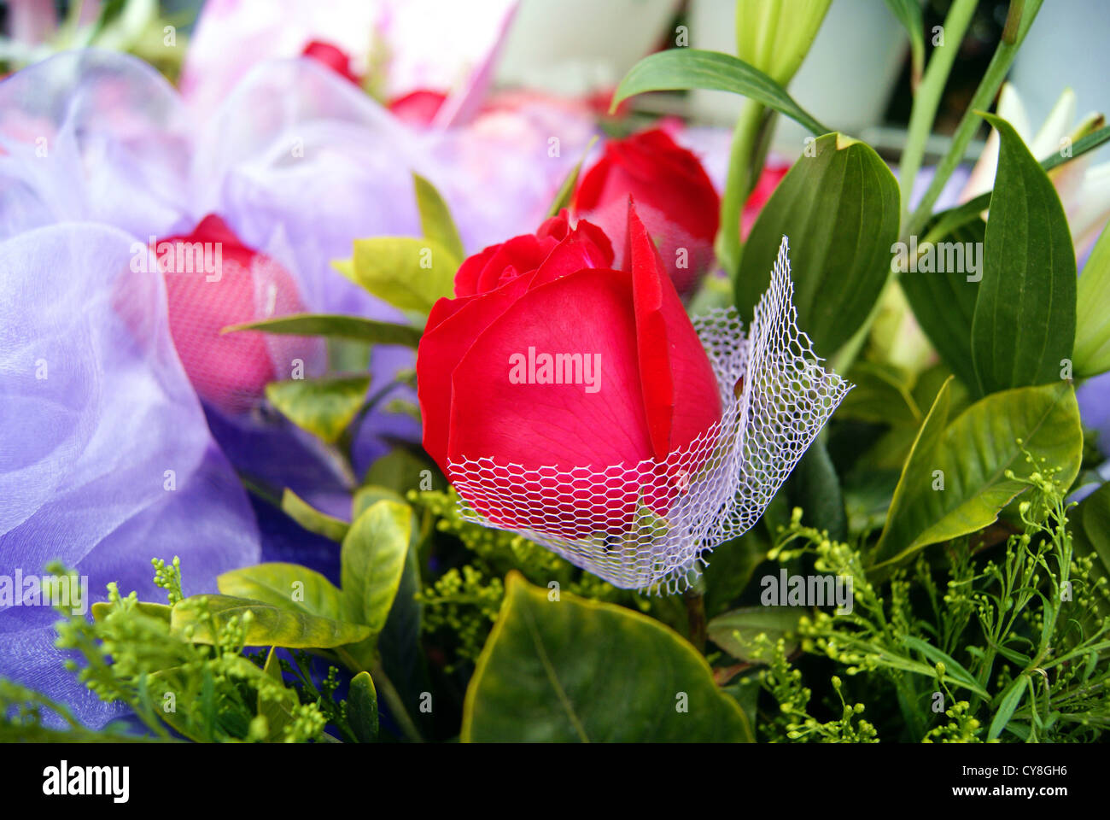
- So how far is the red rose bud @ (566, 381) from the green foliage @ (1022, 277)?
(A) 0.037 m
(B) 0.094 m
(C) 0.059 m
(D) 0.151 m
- (B) 0.094 m
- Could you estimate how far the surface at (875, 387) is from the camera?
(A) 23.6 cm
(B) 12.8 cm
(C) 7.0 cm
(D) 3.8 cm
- (A) 23.6 cm
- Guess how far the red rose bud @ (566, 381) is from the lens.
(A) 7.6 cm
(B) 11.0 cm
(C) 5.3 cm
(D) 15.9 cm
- (D) 15.9 cm
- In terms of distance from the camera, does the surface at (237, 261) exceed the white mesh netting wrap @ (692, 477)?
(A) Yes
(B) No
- (A) Yes
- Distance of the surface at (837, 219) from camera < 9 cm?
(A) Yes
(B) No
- (B) No
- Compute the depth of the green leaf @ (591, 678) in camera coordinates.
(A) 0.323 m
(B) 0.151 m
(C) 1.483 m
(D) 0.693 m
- (B) 0.151 m
